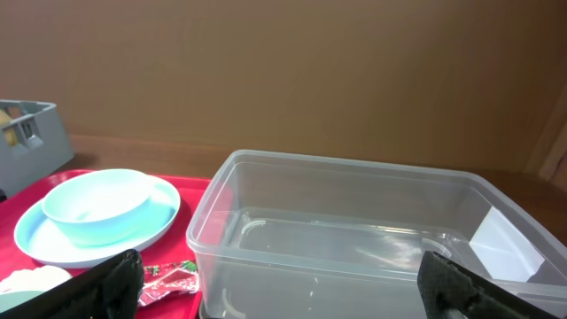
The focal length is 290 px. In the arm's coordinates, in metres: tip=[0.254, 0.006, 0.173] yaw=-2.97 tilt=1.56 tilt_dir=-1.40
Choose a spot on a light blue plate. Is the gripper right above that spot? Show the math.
Light blue plate: pixel (42, 242)
Spot straight below the gripper: below the image
Error right in the image ≈ -0.263 m
Error up in the image ≈ 0.182 m
Image right, in the arm's axes = (cos(yaw), sin(yaw)) = (cos(-2.97), sin(-2.97)) = (-0.985, -0.171)
Image up, in the arm's axes = (-sin(yaw), cos(yaw)) = (0.171, -0.985)
Move = error right × image right + error up × image up = -0.263 × (-0.985, -0.171) + 0.182 × (0.171, -0.985) = (0.290, -0.134) m
Target = tip + move = (0.254, 0.006) + (0.290, -0.134) = (0.544, -0.128) m
Distance to move = √(0.290² + (-0.134)²) = 0.319 m
Lined up (within 0.02 m)? 0.319 ≥ 0.02, so no
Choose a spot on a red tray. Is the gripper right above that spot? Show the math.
Red tray: pixel (170, 251)
Spot straight below the gripper: below the image
Error right in the image ≈ -0.117 m
Error up in the image ≈ 0.186 m
Image right, in the arm's axes = (cos(yaw), sin(yaw)) = (cos(-2.97), sin(-2.97)) = (-0.985, -0.171)
Image up, in the arm's axes = (-sin(yaw), cos(yaw)) = (0.171, -0.985)
Move = error right × image right + error up × image up = -0.117 × (-0.985, -0.171) + 0.186 × (0.171, -0.985) = (0.147, -0.163) m
Target = tip + move = (0.254, 0.006) + (0.147, -0.163) = (0.401, -0.157) m
Distance to move = √(0.147² + (-0.163)²) = 0.219 m
Lined up (within 0.02 m)? 0.219 ≥ 0.02, so no
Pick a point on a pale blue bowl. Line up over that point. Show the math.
Pale blue bowl: pixel (95, 206)
Spot straight below the gripper: below the image
Error right in the image ≈ -0.248 m
Error up in the image ≈ 0.258 m
Image right, in the arm's axes = (cos(yaw), sin(yaw)) = (cos(-2.97), sin(-2.97)) = (-0.985, -0.171)
Image up, in the arm's axes = (-sin(yaw), cos(yaw)) = (0.171, -0.985)
Move = error right × image right + error up × image up = -0.248 × (-0.985, -0.171) + 0.258 × (0.171, -0.985) = (0.288, -0.212) m
Target = tip + move = (0.254, 0.006) + (0.288, -0.212) = (0.542, -0.206) m
Distance to move = √(0.288² + (-0.212)²) = 0.358 m
Lined up before the move (within 0.02 m)? 0.358 ≥ 0.02, so no
